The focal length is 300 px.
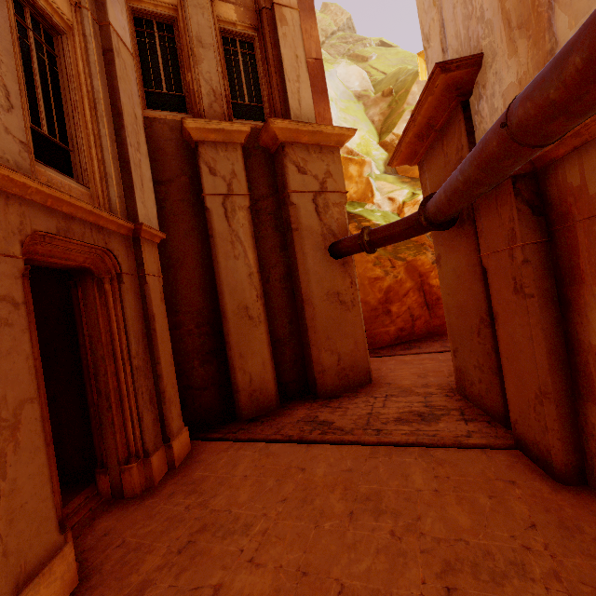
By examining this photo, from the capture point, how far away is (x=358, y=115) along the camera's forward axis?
70.4ft

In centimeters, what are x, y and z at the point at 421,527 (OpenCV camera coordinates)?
(140, 261, 339)

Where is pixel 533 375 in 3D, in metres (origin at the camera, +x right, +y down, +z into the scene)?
(3.07, 1.02, 3.89)

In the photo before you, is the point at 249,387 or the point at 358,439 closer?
the point at 358,439

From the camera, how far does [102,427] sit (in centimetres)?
488

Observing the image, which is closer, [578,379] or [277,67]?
[578,379]

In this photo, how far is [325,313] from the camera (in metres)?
8.38

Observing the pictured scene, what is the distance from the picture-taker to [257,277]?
789 cm

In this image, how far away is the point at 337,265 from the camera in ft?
28.4

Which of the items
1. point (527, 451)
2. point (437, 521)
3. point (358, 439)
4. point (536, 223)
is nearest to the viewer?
point (437, 521)

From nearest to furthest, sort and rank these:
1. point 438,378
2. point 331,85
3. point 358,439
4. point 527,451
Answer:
point 527,451, point 358,439, point 438,378, point 331,85

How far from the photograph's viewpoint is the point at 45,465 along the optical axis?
10.6 feet

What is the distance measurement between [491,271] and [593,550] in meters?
3.28

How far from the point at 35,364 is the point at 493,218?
6.19m

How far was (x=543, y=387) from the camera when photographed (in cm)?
375

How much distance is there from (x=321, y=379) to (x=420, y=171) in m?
5.88

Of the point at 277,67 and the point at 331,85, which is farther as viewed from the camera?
the point at 331,85

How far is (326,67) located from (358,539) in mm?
27970

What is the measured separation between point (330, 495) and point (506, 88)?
20.1 feet

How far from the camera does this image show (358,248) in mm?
7730

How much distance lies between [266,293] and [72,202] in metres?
4.98

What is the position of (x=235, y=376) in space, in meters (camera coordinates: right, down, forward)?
(-1.58, 1.98, 7.51)

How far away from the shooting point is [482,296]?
5.29 metres
